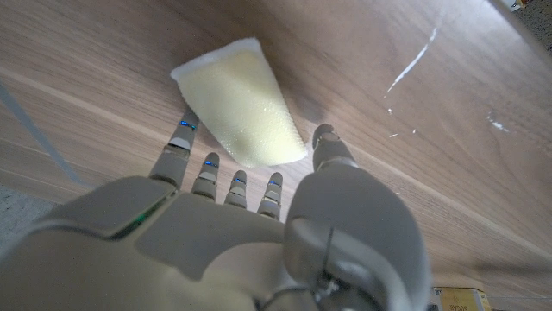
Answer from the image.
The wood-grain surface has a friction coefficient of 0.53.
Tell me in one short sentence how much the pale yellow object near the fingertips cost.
I can't tell its price from the photo.
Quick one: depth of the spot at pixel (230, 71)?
Roughly 12.5 centimeters
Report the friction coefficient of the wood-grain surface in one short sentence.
The wood-grain surface has a friction coefficient of 0.53.
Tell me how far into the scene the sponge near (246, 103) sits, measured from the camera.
Roughly 14.1 centimeters
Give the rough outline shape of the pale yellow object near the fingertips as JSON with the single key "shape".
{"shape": "quadrilateral"}
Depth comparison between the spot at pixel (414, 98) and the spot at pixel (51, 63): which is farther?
The spot at pixel (51, 63)
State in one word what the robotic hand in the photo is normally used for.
Grasping
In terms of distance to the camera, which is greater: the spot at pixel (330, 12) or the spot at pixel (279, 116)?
The spot at pixel (279, 116)
